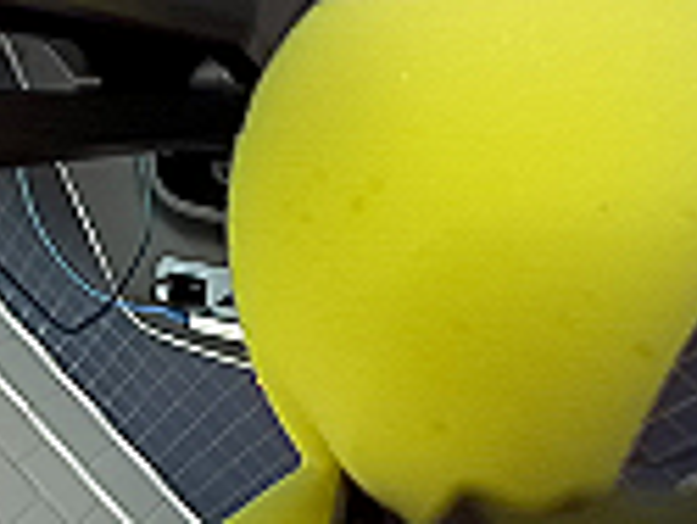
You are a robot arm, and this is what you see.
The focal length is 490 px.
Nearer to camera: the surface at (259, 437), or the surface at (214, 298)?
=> the surface at (214, 298)
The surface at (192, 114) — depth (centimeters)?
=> 20.8 centimeters
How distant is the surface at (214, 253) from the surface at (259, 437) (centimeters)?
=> 54.4 centimeters
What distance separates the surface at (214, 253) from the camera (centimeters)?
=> 42.0 centimeters
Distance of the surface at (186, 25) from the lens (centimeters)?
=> 18.1 centimeters
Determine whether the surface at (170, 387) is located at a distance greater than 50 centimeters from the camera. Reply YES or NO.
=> YES
